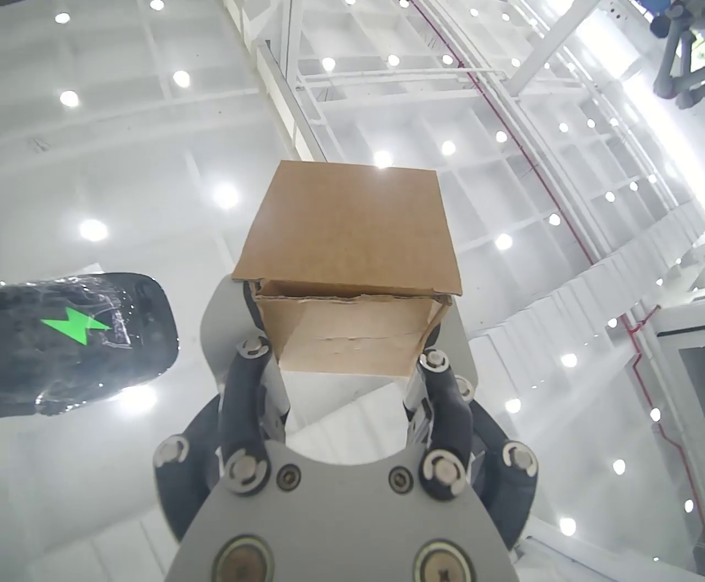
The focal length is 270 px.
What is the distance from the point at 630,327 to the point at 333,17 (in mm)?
13259

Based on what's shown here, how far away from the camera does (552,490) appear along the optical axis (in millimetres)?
5826

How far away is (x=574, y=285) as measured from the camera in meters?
7.101

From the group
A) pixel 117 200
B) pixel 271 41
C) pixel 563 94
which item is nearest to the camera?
pixel 117 200

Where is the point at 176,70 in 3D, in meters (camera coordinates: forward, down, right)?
(7.099, -6.476, -4.844)

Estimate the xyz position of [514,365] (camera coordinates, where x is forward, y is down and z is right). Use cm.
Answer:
(628.7, 171.3, 415.4)

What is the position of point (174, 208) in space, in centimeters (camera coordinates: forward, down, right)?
(595.5, -199.5, -391.4)

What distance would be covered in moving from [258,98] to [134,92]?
3.320 metres

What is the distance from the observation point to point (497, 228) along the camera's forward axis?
792.5cm

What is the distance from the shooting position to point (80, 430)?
14.196 ft

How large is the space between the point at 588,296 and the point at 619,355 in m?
2.003

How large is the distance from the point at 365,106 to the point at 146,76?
6.284 m

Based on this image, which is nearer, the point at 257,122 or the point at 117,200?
the point at 117,200

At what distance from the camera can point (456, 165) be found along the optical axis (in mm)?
8240

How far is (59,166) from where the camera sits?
5.593 meters

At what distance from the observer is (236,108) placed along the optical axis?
7.184 meters

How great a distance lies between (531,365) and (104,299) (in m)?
8.045

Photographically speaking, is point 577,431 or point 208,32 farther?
point 208,32

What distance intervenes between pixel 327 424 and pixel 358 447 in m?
0.679

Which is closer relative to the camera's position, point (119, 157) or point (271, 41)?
point (119, 157)

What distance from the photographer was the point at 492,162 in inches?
344.56

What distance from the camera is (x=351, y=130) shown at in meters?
7.894

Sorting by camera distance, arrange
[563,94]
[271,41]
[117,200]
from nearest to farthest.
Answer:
[117,200] → [271,41] → [563,94]
